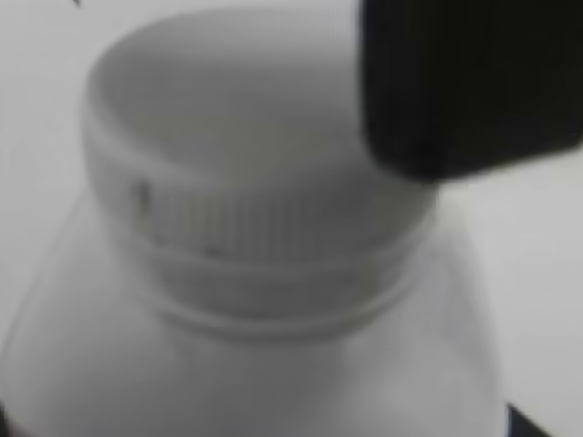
How far does point (556, 275) lie from the point of view of this shot? Use cm. Tell me briefly.
Point (556, 275) lies at roughly 20.8 centimeters from the camera.

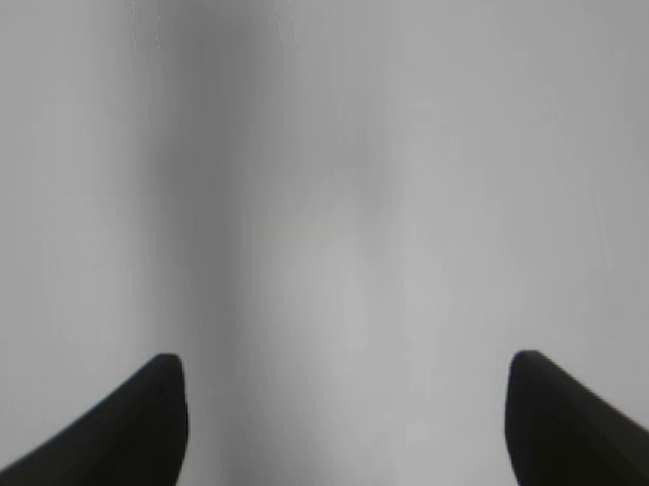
How far does point (643, 184) lie from the point of view of this shot? Use cm. Tell me briefly.
Point (643, 184) lies at roughly 31.0 centimeters from the camera.

